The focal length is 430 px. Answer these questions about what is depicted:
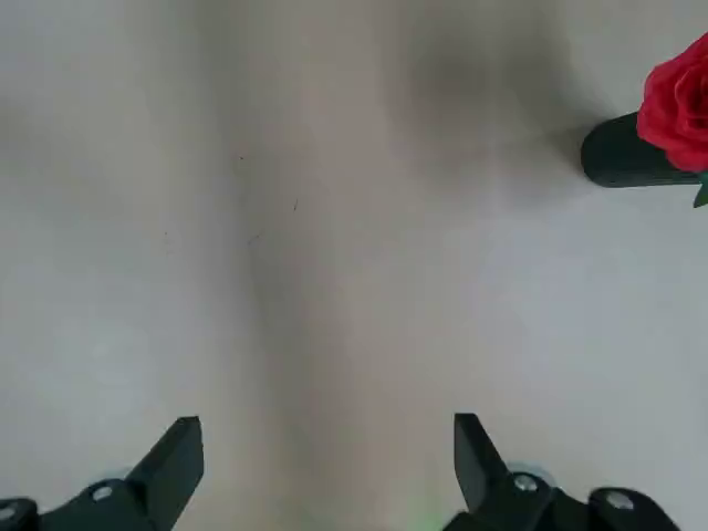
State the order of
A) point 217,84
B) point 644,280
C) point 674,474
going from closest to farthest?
point 217,84
point 644,280
point 674,474

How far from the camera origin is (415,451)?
2.202 ft

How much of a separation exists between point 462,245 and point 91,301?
55.1 centimetres

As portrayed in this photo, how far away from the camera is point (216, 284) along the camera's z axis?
626 mm

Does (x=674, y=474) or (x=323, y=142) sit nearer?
(x=323, y=142)

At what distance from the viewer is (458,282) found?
0.629 meters

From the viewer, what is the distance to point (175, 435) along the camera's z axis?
14.0cm

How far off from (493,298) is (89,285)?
0.596m

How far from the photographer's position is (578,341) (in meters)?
0.645

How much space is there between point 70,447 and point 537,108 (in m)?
0.861

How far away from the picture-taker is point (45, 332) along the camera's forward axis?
633 millimetres

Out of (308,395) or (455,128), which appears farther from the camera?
(308,395)

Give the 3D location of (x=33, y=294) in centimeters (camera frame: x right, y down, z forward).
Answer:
(-47.3, 4.0, 62.5)

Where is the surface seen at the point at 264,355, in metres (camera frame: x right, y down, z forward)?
(-0.136, 0.133, 0.643)

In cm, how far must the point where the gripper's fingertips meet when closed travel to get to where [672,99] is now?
32.4

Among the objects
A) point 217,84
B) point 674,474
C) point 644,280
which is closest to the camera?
point 217,84

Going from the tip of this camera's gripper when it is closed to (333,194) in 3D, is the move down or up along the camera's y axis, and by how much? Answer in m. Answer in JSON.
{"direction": "up", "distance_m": 0.158}

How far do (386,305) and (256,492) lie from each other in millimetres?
368

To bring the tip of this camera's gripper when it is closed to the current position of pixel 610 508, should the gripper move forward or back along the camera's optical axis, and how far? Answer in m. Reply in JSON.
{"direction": "back", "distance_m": 0.069}

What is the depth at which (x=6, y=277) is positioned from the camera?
0.620m

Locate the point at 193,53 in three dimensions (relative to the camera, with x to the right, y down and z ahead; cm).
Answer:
(-22.0, -29.0, 57.5)

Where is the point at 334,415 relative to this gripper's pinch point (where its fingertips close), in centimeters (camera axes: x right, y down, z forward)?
(-2.4, 17.4, 50.4)

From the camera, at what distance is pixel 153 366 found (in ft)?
2.112

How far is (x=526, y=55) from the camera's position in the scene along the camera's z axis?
580 millimetres

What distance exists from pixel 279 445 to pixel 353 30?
615 mm

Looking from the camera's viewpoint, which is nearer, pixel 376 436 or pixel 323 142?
pixel 323 142

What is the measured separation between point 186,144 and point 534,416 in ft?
2.160
